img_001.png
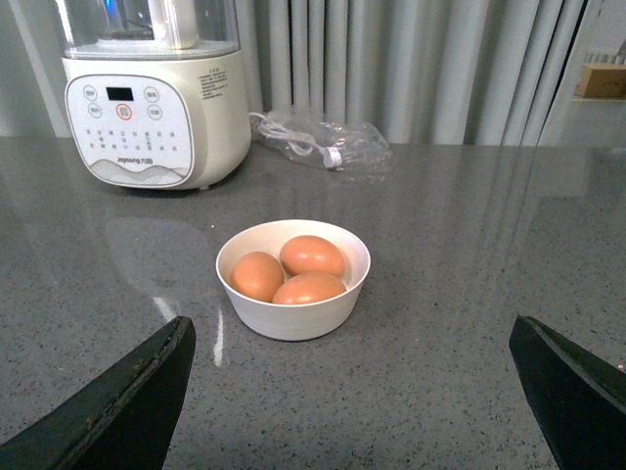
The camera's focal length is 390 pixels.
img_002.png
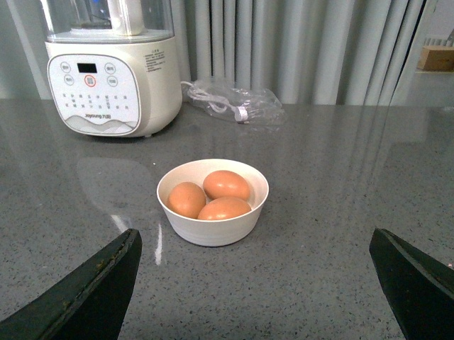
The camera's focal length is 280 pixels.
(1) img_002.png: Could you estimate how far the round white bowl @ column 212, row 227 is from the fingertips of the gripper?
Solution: 163 mm
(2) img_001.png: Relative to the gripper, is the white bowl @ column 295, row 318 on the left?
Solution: yes
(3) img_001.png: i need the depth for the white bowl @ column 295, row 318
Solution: 260 mm
